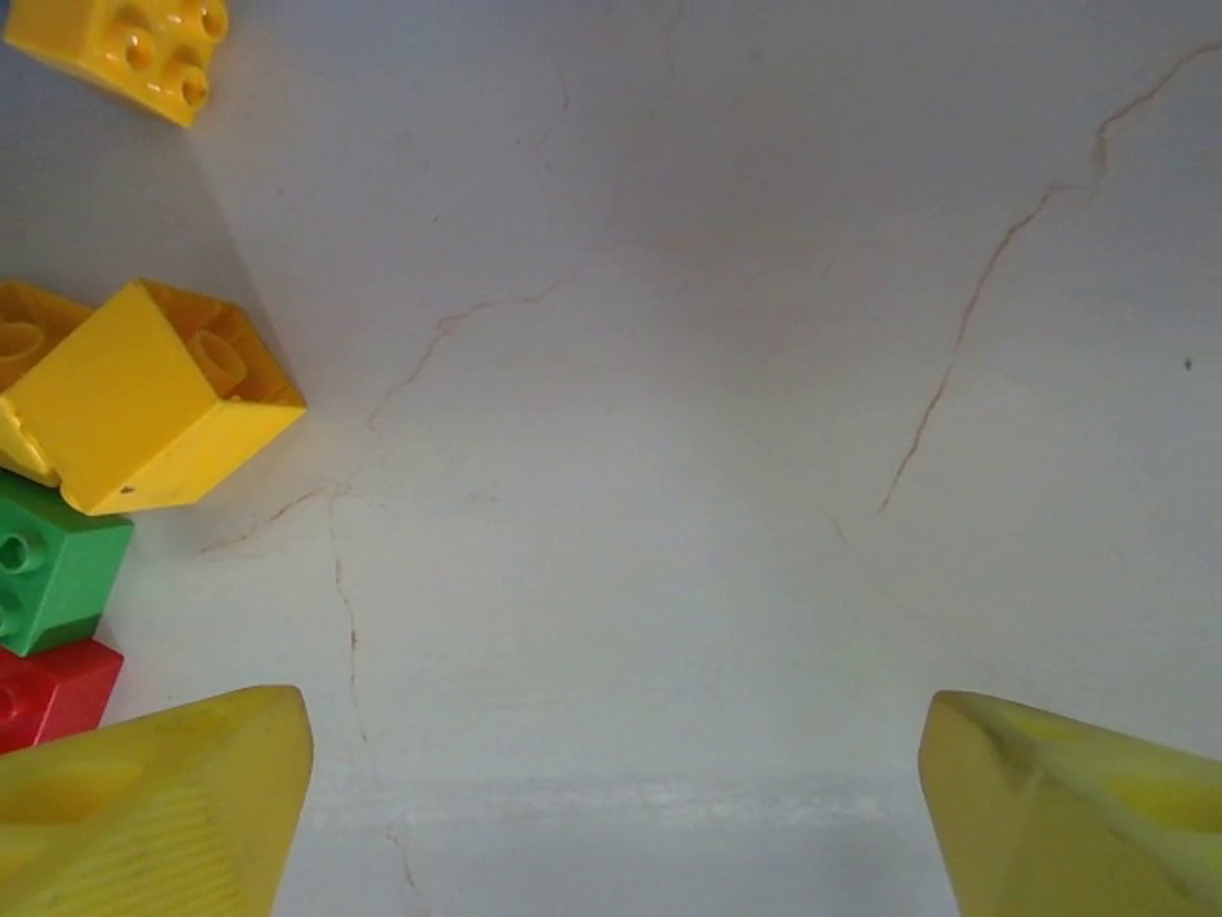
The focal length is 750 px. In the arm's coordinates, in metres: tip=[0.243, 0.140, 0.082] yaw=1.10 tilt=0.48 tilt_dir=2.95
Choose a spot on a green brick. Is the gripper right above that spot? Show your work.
Green brick: pixel (62, 554)
Spot straight below the gripper: (663, 612)
Error right in the picture ≈ -0.132 m
Error up in the picture ≈ 0.011 m
Picture right, in the arm's axes = (cos(yaw), sin(yaw)) = (cos(1.10), sin(1.10)) = (0.454, 0.891)
Picture up, in the arm's axes = (-sin(yaw), cos(yaw)) = (-0.891, 0.454)
Move = error right × picture right + error up × picture up = -0.132 × (0.454, 0.891) + 0.011 × (-0.891, 0.454) = (-0.070, -0.113) m
Target = tip + move = (0.243, 0.140) + (-0.070, -0.113) = (0.173, 0.027) m
Distance to move = √((-0.070)² + (-0.113)²) = 0.133 m
Lined up (within 0.02 m)? 0.133 ≥ 0.02, so no
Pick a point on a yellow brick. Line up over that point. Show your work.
Yellow brick: pixel (163, 392)
Spot straight below the gripper: (663, 612)
Error right in the picture ≈ -0.096 m
Error up in the picture ≈ 0.046 m
Picture right, in the arm's axes = (cos(yaw), sin(yaw)) = (cos(1.10), sin(1.10)) = (0.454, 0.891)
Picture up, in the arm's axes = (-sin(yaw), cos(yaw)) = (-0.891, 0.454)
Move = error right × picture right + error up × picture up = -0.096 × (0.454, 0.891) + 0.046 × (-0.891, 0.454) = (-0.085, -0.065) m
Target = tip + move = (0.243, 0.140) + (-0.085, -0.065) = (0.158, 0.075) m
Distance to move = √((-0.085)² + (-0.065)²) = 0.107 m
Lined up before the move (within 0.02 m)? 0.107 ≥ 0.02, so no
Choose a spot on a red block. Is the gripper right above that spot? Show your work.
Red block: pixel (58, 688)
Spot straight below the gripper: (663, 612)
Error right in the picture ≈ -0.136 m
Error up in the picture ≈ -0.019 m
Picture right, in the arm's axes = (cos(yaw), sin(yaw)) = (cos(1.10), sin(1.10)) = (0.454, 0.891)
Picture up, in the arm's axes = (-sin(yaw), cos(yaw)) = (-0.891, 0.454)
Move = error right × picture right + error up × picture up = -0.136 × (0.454, 0.891) + (-0.019) × (-0.891, 0.454) = (-0.045, -0.130) m
Target = tip + move = (0.243, 0.140) + (-0.045, -0.130) = (0.198, 0.010) m
Distance to move = √((-0.045)² + (-0.130)²) = 0.138 m
Lined up (within 0.02 m)? 0.138 ≥ 0.02, so no
